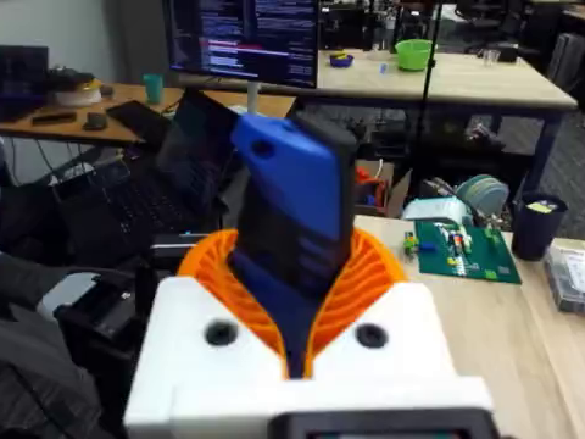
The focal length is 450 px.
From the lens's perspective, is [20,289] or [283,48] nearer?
[20,289]

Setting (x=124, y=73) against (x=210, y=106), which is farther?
(x=124, y=73)

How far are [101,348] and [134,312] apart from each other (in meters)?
0.037

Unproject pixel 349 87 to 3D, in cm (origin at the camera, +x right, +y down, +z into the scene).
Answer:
(26.1, -61.3, 206.5)

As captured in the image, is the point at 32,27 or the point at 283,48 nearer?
the point at 283,48

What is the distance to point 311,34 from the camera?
4.455 feet

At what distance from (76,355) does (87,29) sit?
3015mm

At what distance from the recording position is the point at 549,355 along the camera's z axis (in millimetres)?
635

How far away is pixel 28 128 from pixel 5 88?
38.1 centimetres

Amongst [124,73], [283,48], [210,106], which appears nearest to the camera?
[210,106]

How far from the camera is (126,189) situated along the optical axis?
988 millimetres

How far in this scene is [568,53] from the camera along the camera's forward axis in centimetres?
417.6

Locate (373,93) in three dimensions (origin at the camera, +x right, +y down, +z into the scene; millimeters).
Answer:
(364, -571, 2016)

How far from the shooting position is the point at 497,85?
213.9 centimetres

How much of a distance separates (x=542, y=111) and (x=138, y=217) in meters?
1.801

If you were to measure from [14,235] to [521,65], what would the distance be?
267.2 centimetres

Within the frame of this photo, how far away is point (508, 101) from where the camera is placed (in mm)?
1955

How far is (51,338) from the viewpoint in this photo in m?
0.410

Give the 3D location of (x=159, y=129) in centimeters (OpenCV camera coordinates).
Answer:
(-46.2, -31.0, 152.8)

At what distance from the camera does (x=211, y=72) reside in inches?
62.05

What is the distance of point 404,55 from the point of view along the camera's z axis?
239.2 centimetres

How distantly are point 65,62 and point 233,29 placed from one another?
1774 millimetres

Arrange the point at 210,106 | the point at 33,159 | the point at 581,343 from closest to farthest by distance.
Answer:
1. the point at 581,343
2. the point at 210,106
3. the point at 33,159
